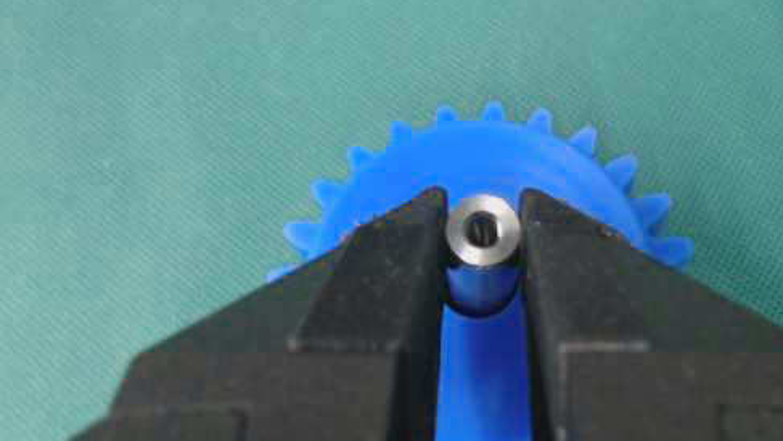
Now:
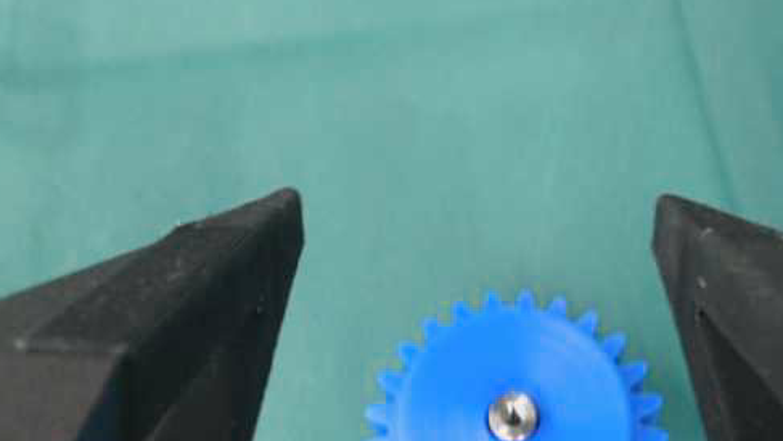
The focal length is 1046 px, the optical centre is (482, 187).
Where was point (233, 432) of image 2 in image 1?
on the gripper
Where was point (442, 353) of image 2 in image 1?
[377, 187]
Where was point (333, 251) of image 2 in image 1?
[241, 62]
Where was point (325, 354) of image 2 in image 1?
[231, 199]
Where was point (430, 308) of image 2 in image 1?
[371, 133]
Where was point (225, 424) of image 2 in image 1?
on the gripper
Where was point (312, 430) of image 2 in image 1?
[215, 299]
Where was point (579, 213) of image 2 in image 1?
[572, 2]
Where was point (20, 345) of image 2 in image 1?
on the gripper
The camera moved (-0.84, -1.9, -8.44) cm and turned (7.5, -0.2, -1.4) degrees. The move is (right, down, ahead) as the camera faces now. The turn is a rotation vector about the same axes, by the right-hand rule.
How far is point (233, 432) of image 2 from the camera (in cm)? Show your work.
Same point in image 1: it moves with the camera, so can't triangulate
Depth by eye ≈ 13.3 cm
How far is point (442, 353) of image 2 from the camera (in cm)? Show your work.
Same point in image 1: (377, 187)
Lens distortion: small
With the camera's turn undone = (377, 187) rotated by (-7.5, 0.2, 1.4) degrees = (378, 322)
Disparity in x = 378 - 442 = -64 px
Pixels from centre = 378 - 482 = -104 px
Depth = (focal length * move right - pixels from centre * move ahead) / disparity = (1046 * (-0.84) - (-104) * (-8.44)) / (-64) = (-878.64 - 877.76) / (-64) = -1756.4 / (-64) = 27.4 cm
